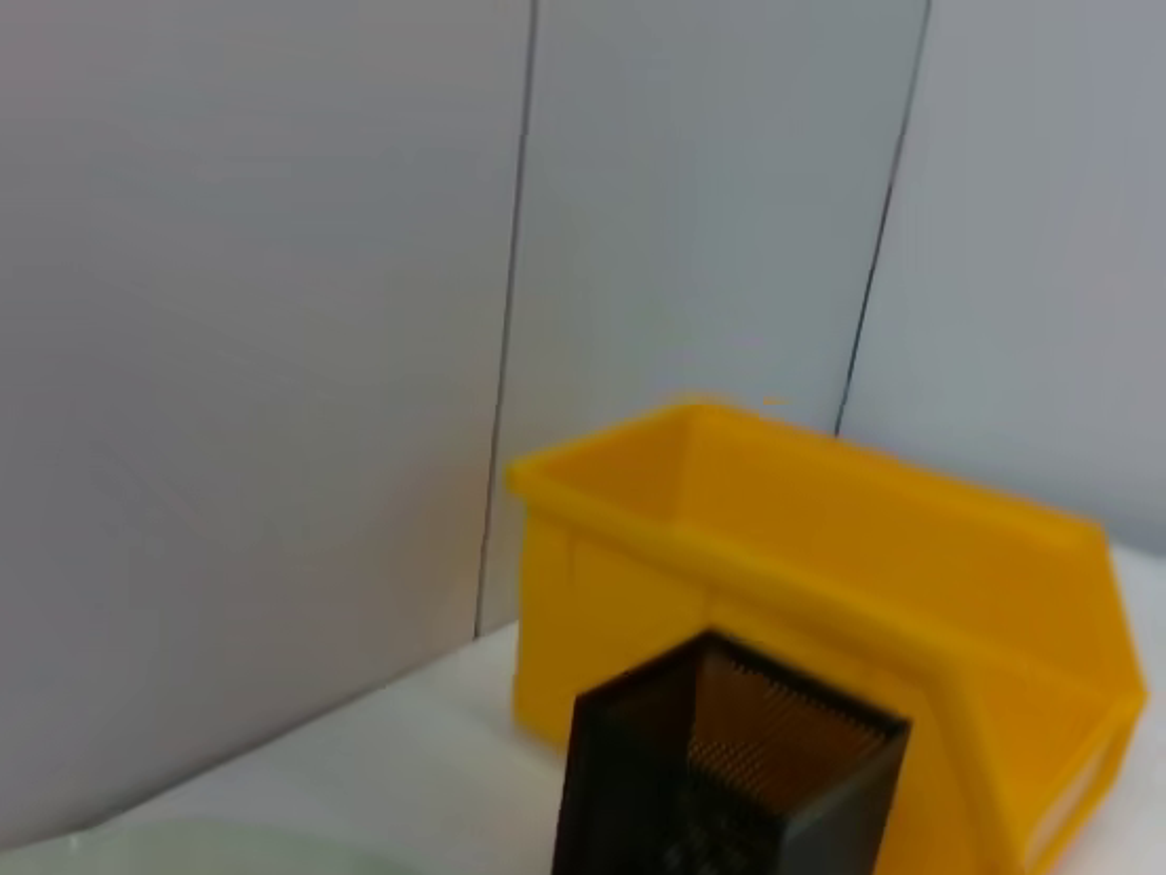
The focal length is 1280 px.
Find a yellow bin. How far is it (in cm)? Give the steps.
Position in the image: (954, 601)
Edges: (524, 574), (1118, 766)
Apparent span = √((1118 - 524)² + (766 - 574)²) = 624 px
Actual span ≈ 23.8 cm
Distance = focal length · actual span / apparent span = 1280 · 23.8 / 624 = 48.8 cm
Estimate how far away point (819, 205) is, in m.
0.773
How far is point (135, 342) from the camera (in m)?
0.409
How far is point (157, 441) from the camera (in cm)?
42.9
